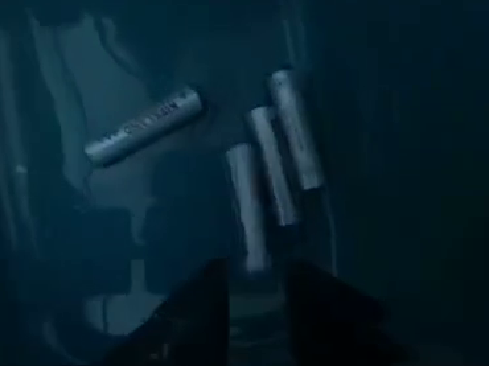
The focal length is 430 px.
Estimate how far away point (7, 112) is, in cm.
15.0
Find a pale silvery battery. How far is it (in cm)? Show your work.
Position in the image: (175, 112)
Edge pixels: (92, 159), (198, 97)
Span in the image = sqrt((198 - 92)**2 + (159 - 97)**2) = 123 px
True span ~ 4.2 cm
Depth = focal length * true span / span in the image = 430 * 4.2 / 123 = 14.7 cm
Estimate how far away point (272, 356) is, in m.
0.155
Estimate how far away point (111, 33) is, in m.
0.151
